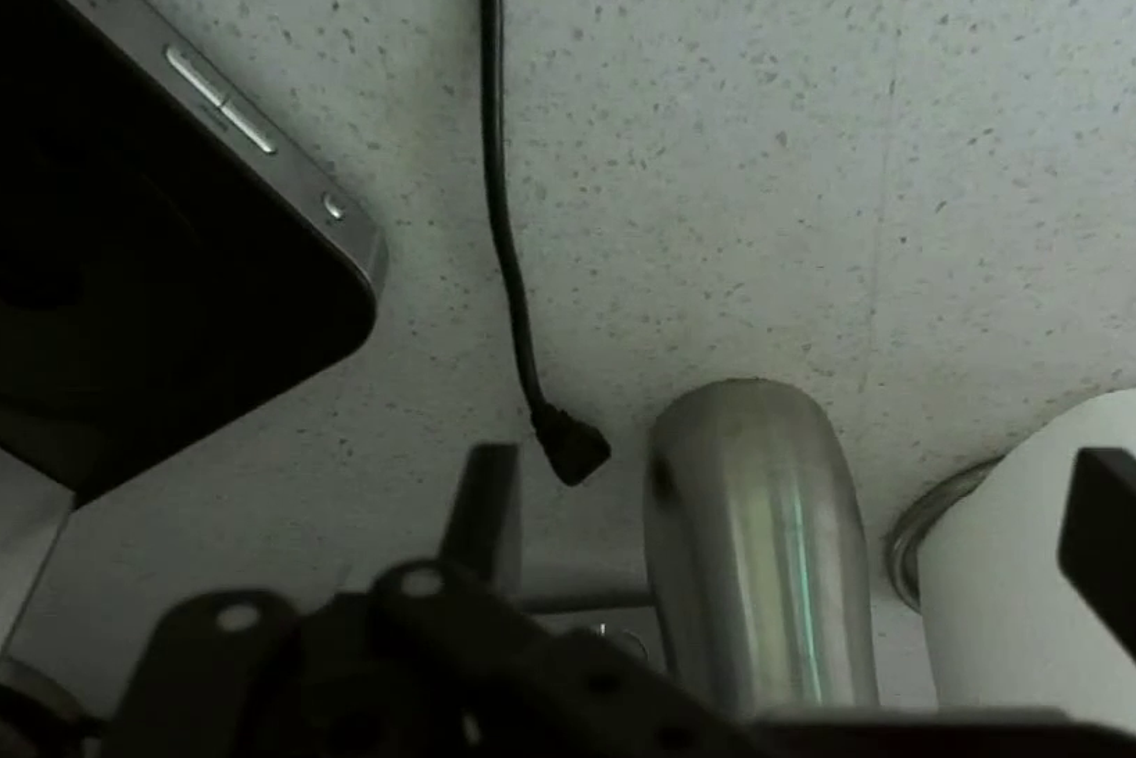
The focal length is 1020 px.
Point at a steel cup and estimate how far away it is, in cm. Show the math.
Location: (758, 543)
Endpoints: (646, 556), (866, 539)
Span in pixels = √((866 - 646)² + (556 - 539)²) = 221 px
True span ≈ 8.3 cm
Depth = focal length · true span / span in pixels = 1020 · 8.3 / 221 = 38.3 cm
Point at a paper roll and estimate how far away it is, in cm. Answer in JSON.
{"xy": [1004, 596], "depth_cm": 40.3}
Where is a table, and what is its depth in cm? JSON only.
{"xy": [812, 182], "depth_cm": 34.3}
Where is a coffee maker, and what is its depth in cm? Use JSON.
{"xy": [29, 276], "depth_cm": 32.5}
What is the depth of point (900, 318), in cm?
38.6
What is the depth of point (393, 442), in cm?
43.1
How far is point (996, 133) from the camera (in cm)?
33.0
